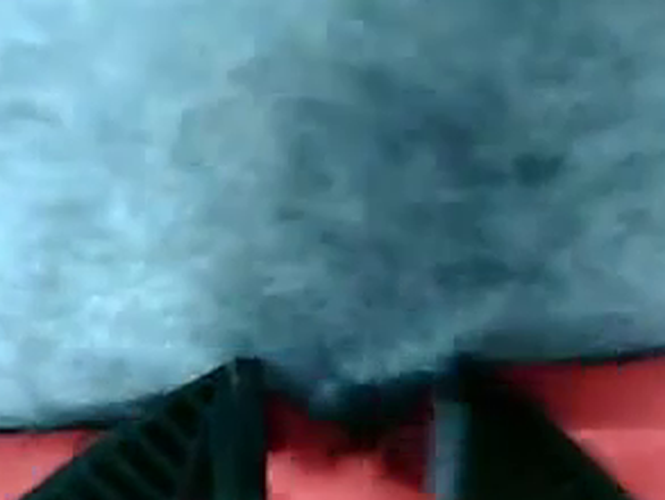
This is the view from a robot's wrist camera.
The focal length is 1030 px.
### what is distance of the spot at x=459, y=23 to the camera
~112mm.

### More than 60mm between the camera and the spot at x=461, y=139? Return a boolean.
True

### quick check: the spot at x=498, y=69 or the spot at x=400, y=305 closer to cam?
The spot at x=498, y=69.

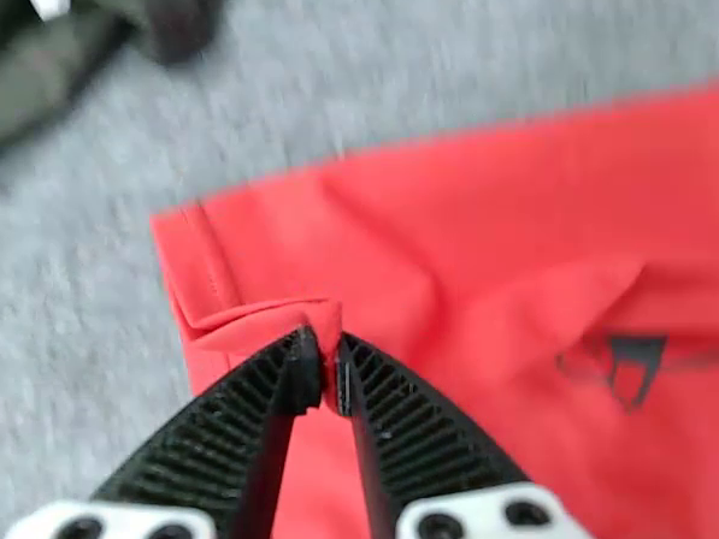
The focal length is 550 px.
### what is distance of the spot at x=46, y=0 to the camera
~206mm.

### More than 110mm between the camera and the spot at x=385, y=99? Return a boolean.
True

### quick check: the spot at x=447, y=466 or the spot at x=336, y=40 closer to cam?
The spot at x=447, y=466.

